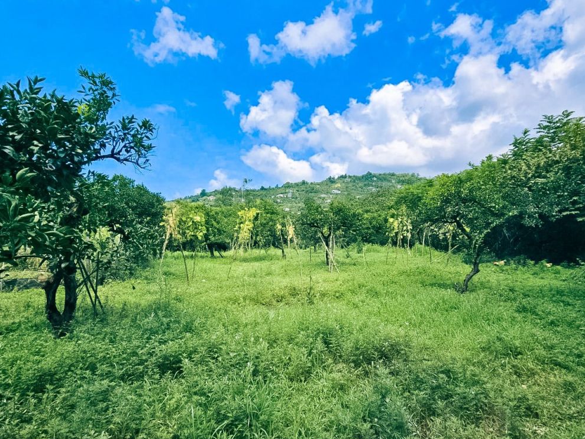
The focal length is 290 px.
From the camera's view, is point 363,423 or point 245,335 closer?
point 363,423

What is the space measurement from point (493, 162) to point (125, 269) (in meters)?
29.1

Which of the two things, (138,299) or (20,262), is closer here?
(20,262)

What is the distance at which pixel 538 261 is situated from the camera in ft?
64.3

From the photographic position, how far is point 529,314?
7464mm

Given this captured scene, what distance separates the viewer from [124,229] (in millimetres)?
7629

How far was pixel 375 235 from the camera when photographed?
35671 millimetres

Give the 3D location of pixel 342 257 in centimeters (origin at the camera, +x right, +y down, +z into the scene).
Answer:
(414, 312, 2357)

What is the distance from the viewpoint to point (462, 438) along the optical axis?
3.30 meters

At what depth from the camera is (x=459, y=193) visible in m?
11.5

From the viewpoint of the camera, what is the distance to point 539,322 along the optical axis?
6.83 m

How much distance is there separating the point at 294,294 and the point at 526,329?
6.75 meters

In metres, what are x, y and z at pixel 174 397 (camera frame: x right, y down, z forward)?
(-1.56, 2.36, 3.86)

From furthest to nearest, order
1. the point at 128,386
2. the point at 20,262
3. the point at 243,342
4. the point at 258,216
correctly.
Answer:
the point at 258,216 → the point at 243,342 → the point at 128,386 → the point at 20,262

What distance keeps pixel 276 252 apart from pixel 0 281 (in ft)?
67.5

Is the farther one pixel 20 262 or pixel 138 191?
pixel 138 191

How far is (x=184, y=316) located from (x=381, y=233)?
30.6 metres

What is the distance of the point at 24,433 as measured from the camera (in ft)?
10.6

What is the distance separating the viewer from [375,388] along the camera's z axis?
13.6ft

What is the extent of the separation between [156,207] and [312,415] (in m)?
22.3

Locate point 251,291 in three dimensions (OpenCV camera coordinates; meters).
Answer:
(-1.52, 2.74, 10.92)

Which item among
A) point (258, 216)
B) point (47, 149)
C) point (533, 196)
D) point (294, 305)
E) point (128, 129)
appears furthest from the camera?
point (258, 216)

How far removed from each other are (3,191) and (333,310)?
7.19 meters
